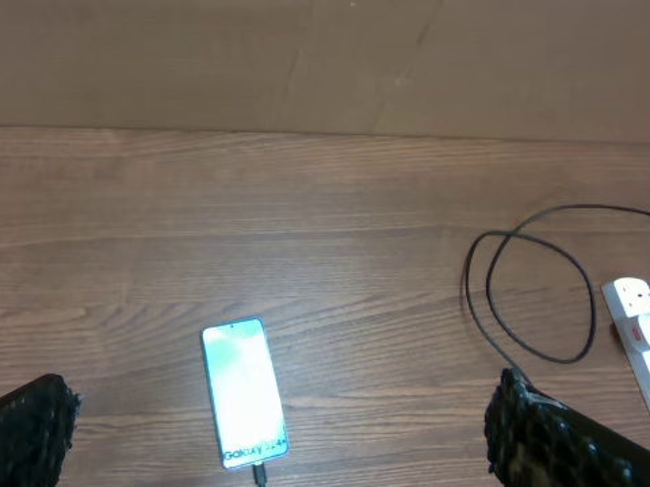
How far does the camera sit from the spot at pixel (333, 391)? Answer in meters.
roughly 0.537 meters
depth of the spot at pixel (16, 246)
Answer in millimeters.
roughly 502 millimeters
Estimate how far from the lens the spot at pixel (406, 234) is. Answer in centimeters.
roughly 64.8 centimeters
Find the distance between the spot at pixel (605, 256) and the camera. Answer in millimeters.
roughly 726 millimeters
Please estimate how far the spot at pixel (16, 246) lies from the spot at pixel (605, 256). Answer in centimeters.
roughly 84.5 centimeters
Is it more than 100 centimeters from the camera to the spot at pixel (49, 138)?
no
